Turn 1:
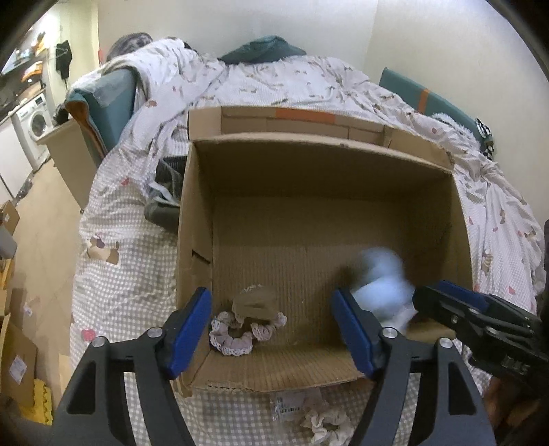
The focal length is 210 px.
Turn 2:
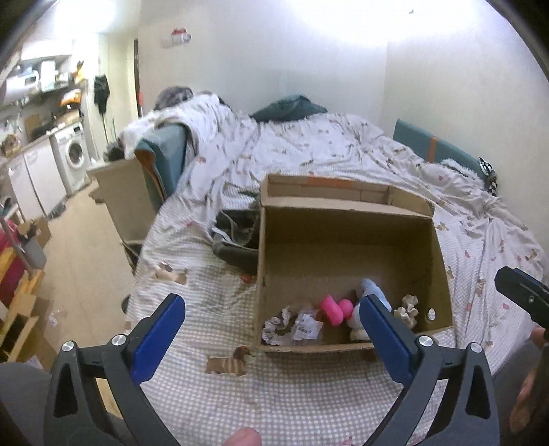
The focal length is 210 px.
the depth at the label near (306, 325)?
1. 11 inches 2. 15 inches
1
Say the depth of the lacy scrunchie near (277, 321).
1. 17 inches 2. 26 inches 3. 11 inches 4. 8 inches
3
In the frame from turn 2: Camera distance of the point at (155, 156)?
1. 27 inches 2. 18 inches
2
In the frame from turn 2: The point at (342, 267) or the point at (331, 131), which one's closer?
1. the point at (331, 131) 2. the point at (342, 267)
2
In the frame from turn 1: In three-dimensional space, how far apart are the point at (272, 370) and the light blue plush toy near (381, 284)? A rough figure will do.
5 inches
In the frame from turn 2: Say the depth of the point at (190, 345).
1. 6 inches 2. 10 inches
2
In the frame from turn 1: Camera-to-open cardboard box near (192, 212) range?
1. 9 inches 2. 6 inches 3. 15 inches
2
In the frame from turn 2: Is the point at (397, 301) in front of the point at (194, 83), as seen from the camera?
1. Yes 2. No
1
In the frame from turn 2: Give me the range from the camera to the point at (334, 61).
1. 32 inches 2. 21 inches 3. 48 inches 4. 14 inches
3
